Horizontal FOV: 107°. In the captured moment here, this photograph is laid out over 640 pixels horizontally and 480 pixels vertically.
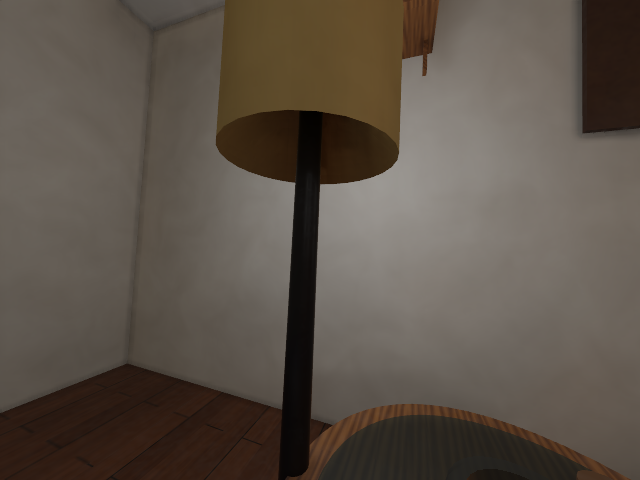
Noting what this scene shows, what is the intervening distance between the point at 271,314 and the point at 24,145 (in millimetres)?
1863

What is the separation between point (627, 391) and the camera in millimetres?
1035

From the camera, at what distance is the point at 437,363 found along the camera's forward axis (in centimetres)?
128.3

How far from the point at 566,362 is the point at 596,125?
1.09m

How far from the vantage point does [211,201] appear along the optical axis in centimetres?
186.5

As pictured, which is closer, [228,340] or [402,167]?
[402,167]

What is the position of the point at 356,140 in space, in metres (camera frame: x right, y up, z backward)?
(0.103, 0.282, -0.678)

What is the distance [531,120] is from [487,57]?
1.384 ft

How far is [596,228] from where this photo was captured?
1.10m

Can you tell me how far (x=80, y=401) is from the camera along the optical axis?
61.33 inches

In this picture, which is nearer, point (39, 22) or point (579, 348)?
point (579, 348)

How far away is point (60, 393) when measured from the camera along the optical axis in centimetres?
162.9

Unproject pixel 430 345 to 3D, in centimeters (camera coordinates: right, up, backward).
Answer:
(60.0, -57.3, -129.9)

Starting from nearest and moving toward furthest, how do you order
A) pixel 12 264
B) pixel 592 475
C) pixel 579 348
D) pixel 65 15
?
pixel 592 475 < pixel 579 348 < pixel 12 264 < pixel 65 15

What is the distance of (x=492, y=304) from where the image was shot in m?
1.22

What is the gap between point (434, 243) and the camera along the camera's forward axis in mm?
1322

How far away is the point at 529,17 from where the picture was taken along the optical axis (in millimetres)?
1234

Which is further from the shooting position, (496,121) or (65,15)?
(65,15)

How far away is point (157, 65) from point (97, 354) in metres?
2.50

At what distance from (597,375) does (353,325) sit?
3.633 feet

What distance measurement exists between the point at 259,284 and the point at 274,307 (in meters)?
0.19

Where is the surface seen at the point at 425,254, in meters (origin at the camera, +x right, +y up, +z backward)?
(0.588, -0.081, -1.334)

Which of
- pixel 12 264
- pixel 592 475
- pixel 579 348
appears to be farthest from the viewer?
pixel 12 264
